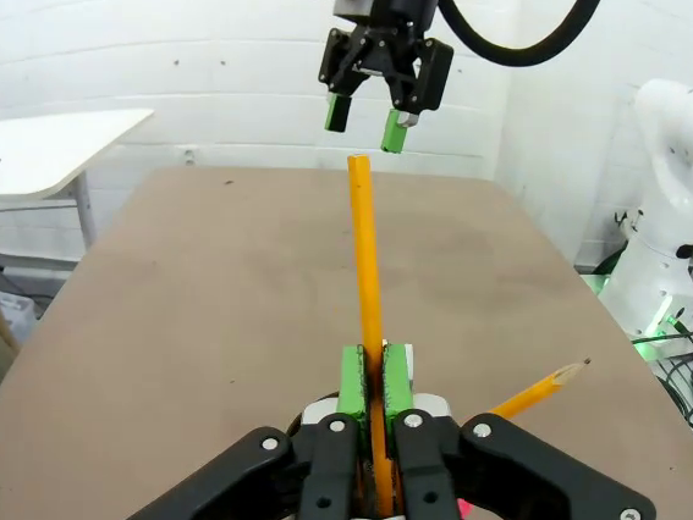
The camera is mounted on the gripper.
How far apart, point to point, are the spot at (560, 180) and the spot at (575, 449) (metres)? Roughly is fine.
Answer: 1.58 metres.
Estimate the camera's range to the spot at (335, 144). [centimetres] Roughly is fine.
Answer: 163 centimetres.
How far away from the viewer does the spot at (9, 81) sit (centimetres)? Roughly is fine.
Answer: 138 centimetres.
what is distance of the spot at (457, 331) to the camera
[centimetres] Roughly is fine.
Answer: 40 centimetres.
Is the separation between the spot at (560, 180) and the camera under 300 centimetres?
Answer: Yes.
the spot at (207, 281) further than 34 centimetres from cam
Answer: Yes.
